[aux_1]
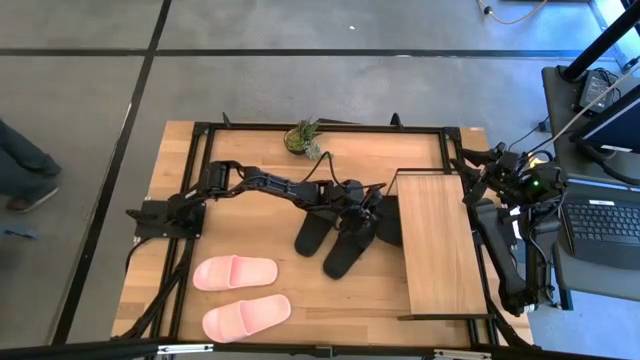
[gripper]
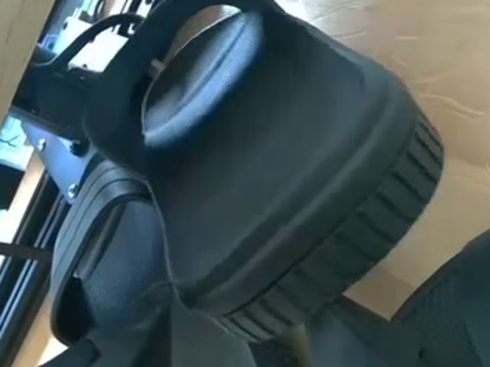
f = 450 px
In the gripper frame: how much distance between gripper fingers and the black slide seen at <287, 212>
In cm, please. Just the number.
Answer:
3.1
